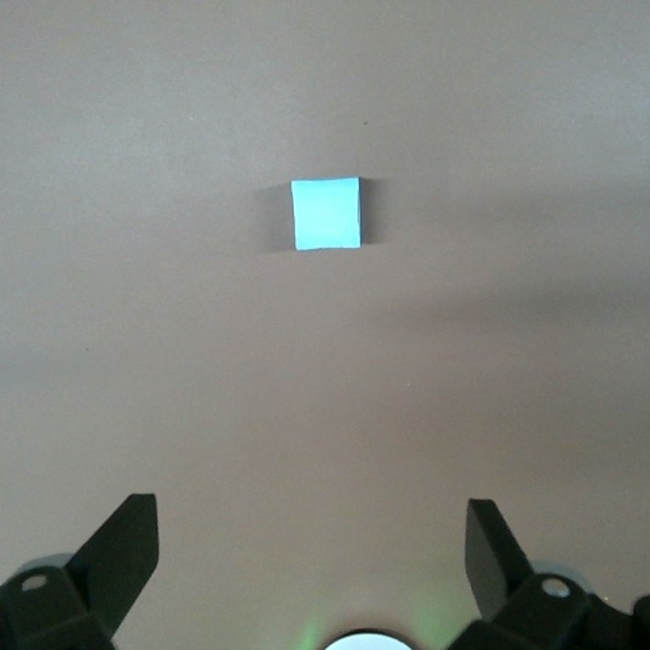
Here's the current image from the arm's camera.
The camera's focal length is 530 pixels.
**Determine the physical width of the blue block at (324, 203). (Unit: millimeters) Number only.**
57

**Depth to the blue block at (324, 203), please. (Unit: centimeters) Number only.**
46.0

